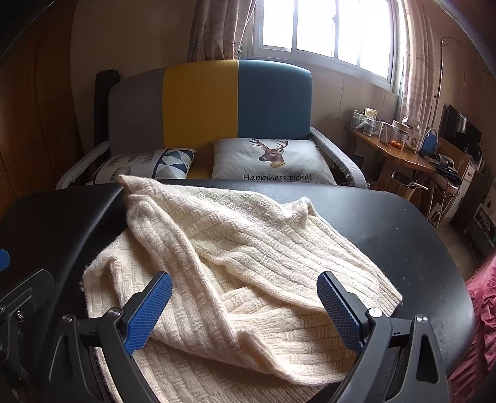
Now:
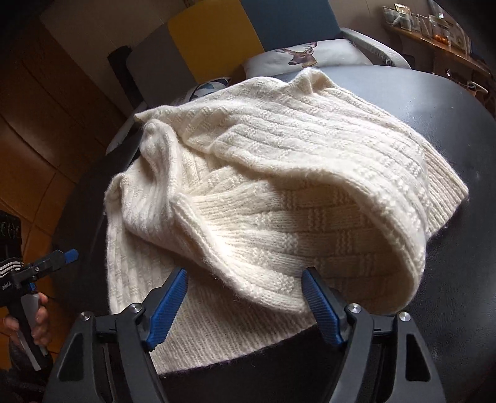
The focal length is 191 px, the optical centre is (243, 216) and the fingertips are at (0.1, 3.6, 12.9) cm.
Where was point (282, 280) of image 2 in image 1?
[310, 368]
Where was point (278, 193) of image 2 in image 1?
[298, 317]
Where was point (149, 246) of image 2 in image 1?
[169, 350]
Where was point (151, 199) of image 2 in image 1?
[174, 307]
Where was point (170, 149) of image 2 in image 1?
[195, 261]
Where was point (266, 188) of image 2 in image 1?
[290, 314]
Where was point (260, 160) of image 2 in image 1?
[280, 290]
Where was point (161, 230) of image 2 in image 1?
[213, 347]
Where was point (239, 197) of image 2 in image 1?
[270, 319]
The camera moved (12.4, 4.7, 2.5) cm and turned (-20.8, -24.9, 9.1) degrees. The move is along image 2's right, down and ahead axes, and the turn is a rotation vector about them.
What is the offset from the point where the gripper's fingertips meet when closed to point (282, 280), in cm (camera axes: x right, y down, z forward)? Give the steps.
Match in image 1: (310, 368)
Lens distortion: too large to triangulate
Estimated depth: about 11.5 cm
Right of the camera: about 2.5 cm
Down from the camera: about 4.1 cm
Offset = (right, down, depth) - fingertips = (2.5, 4.1, 11.5) - (0.1, 3.6, 12.9) = (2.4, 0.5, -1.4) cm
If I closed now, would that point be between the fingertips? maybe
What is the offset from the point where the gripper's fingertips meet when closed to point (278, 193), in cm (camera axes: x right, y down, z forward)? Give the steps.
Match in image 1: (298, 317)
Lens distortion: too large to triangulate
Estimated depth: about 13.7 cm
Right of the camera = (x - centre x) * depth / focal length = (278 - 243) * 13.7 / 191 = 2.5 cm
Down from the camera = (y - centre y) * depth / focal length = (193 - 216) * 13.7 / 191 = -1.6 cm
Offset = (right, down, depth) - fingertips = (2.5, -1.6, 13.7) - (0.1, 3.6, 12.9) = (2.4, -5.2, 0.8) cm
If I closed now, would that point be between the fingertips? no
